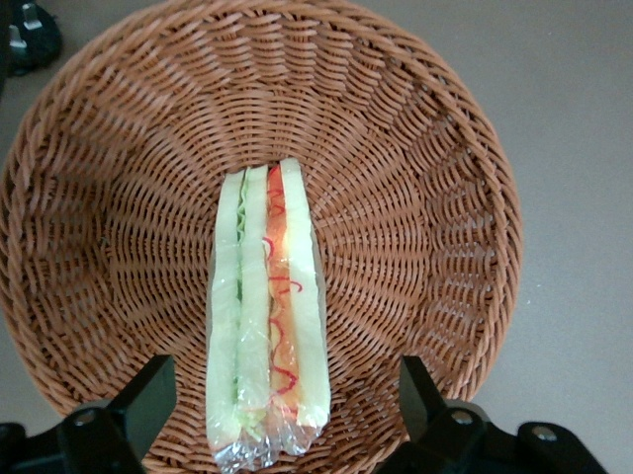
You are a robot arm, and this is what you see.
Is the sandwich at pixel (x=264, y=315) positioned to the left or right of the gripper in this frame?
Left, I think.
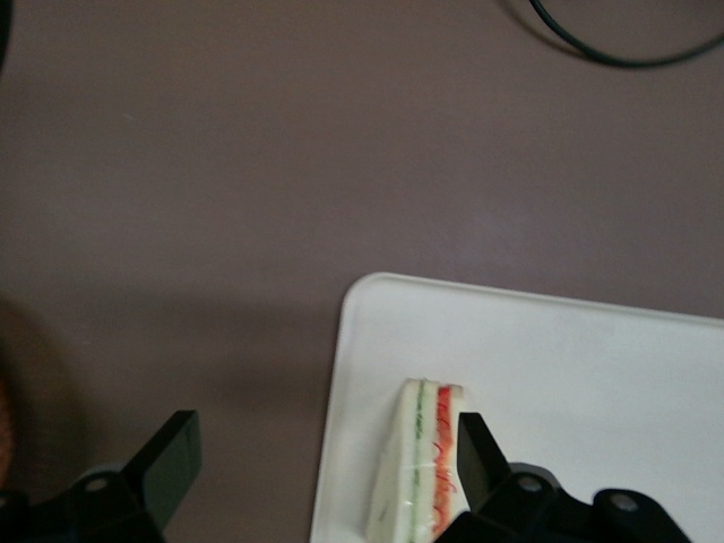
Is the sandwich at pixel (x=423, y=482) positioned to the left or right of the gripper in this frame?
Right, I think.
